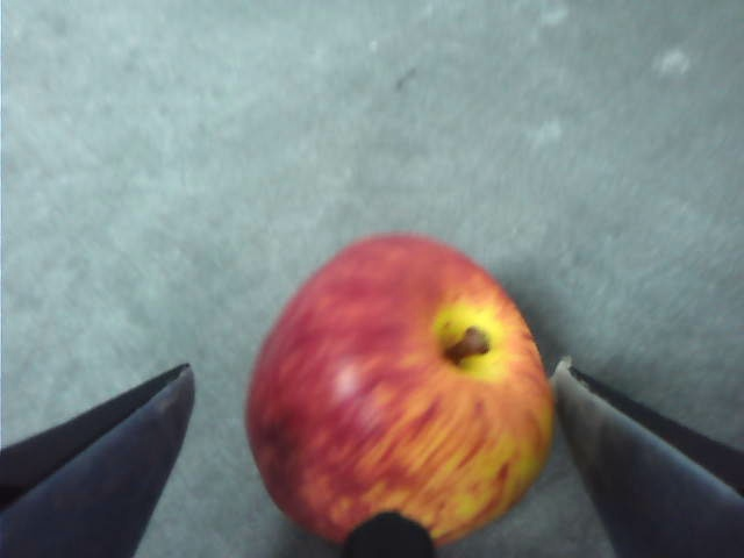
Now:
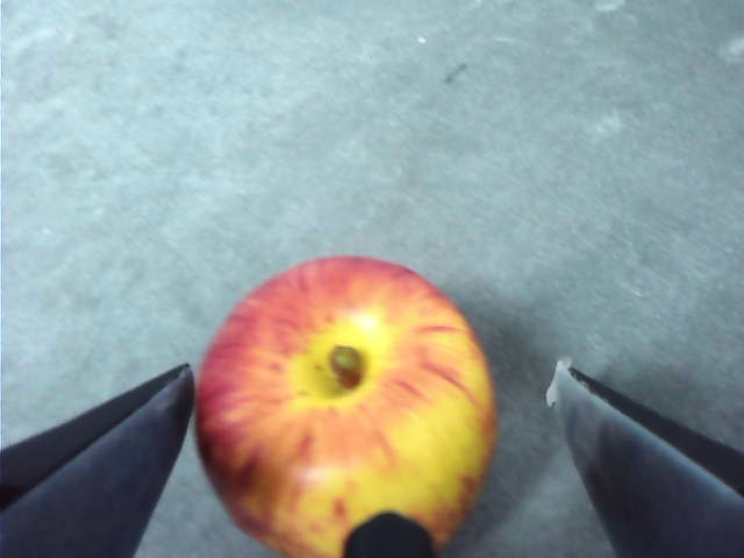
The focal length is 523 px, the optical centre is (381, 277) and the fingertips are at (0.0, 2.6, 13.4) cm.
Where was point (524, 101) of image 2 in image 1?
[470, 108]
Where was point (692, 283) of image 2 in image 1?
[620, 282]
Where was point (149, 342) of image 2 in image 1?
[91, 342]
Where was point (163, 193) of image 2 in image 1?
[110, 193]
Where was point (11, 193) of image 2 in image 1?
out of view
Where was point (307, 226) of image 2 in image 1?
[256, 226]
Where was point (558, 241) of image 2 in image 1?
[498, 242]
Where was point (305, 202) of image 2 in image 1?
[254, 203]
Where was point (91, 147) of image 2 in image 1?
[37, 145]
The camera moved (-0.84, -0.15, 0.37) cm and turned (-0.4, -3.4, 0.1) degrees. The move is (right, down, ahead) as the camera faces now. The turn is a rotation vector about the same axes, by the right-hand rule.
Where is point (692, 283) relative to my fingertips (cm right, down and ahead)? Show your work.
Match in image 1: (620, 282)
Lens distortion: small
With the camera's turn undone = (620, 282) rotated by (0.4, 3.4, -0.1) degrees = (659, 278)
Shift in x = 659 − 692 = -33 px
Pixels from centre = 659 − 381 = 278 px
Depth = (focal length × move right − pixels from centre × move ahead) / shift = (523 × (-0.84) − 278 × 0.37) / (-33) = (-439.32 − 102.86) / (-33) = -542.18 / (-33) = 16.4 cm
Right of the camera = (x − centre x) × depth / focal length = (692 − 381) × 16.4 / 523 = 9.8 cm
Down from the camera = (y − centre y) × depth / focal length = (283 − 277) × 16.4 / 523 = 0.2 cm
Offset = (right, down, depth) − fingertips = (9.8, 0.2, 16.4) − (0.0, 2.6, 13.4) = (9.8, -2.4, 3.0) cm
Between the fingers? no
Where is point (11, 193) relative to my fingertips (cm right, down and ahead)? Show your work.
Match in image 1: out of view, so can't triangulate
Depth ≈ 27.3 cm
Right of the camera = (x − centre x) × depth / focal length = (11 − 381) × 27.3 / 523 = -19.3 cm
Down from the camera = (y − centre y) × depth / focal length = (193 − 277) × 27.3 / 523 = -4.4 cm
Offset = (right, down, depth) − fingertips = (-19.3, -4.4, 27.3) − (0.0, 2.6, 13.4) = (-19.3, -7.0, 13.9) cm
Between the fingers? no
